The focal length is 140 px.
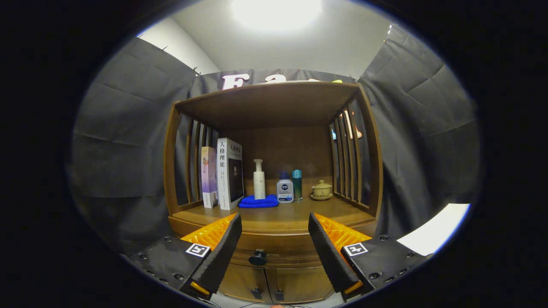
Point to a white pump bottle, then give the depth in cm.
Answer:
[259, 179], 47.2 cm

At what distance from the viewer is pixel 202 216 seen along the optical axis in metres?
0.294

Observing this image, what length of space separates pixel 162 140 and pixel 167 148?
65.0cm

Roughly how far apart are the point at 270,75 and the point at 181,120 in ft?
3.476

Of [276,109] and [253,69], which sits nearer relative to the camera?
[276,109]

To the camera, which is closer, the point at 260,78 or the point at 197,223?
the point at 197,223

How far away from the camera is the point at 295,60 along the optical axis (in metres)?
1.483

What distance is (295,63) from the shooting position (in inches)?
59.93

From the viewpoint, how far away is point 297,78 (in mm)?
1272

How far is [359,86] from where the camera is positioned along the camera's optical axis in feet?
0.958

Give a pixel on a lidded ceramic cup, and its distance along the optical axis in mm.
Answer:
(321,189), 463 mm

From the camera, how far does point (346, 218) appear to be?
0.257 meters

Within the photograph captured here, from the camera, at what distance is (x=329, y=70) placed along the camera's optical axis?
61.34 inches

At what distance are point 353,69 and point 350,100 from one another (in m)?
1.897

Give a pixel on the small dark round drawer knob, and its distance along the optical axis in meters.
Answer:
(257, 257), 0.196 meters

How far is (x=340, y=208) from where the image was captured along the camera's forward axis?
0.337 meters

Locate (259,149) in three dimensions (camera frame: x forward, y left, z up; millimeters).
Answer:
(597, 80, 53)

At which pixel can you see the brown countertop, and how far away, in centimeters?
[291, 216], 31.7 centimeters

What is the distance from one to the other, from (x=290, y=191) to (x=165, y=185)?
377 mm

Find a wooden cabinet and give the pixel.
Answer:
[274,282]

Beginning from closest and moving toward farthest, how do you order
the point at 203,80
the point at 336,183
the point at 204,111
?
the point at 204,111, the point at 336,183, the point at 203,80

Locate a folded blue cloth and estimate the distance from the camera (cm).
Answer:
(254, 203), 40.1 cm

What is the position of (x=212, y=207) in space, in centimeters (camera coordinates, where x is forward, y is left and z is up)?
(37.7, 19.9, -16.9)
